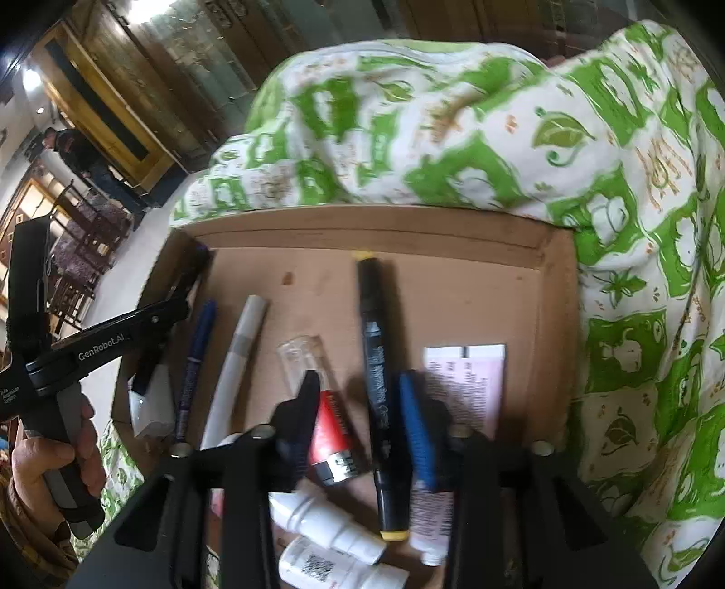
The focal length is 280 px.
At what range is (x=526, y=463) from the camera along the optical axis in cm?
6.2

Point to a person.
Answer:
(72, 145)

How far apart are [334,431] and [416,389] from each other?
0.049m

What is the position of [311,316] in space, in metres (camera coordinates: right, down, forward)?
(-0.031, 0.007, 0.169)

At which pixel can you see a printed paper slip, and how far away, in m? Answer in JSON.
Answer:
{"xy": [466, 376], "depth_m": 0.118}

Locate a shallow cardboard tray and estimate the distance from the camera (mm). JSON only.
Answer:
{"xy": [371, 227], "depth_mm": 150}

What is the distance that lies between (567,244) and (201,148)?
2.346 meters

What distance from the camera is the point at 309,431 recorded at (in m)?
0.086

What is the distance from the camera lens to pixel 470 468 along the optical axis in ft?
0.202

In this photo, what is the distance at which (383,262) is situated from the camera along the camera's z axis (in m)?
0.165

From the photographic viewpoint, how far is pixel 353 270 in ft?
0.562

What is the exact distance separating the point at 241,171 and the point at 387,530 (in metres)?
0.268

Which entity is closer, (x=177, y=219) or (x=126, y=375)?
(x=126, y=375)

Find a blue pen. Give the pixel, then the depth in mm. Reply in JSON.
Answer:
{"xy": [197, 354], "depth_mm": 184}

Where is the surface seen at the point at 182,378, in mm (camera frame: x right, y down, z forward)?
(-149, 61, 191)

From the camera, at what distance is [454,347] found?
12.8 centimetres

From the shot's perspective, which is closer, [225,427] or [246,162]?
[225,427]

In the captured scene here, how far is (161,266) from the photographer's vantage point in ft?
0.691

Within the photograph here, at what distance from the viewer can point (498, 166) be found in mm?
85

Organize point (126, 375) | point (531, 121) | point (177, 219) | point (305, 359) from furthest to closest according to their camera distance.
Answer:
point (177, 219) → point (126, 375) → point (305, 359) → point (531, 121)

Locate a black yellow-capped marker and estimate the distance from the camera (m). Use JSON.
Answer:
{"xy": [378, 385], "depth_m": 0.123}

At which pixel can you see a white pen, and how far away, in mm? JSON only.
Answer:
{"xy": [235, 372], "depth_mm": 158}

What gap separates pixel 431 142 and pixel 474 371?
10.1cm
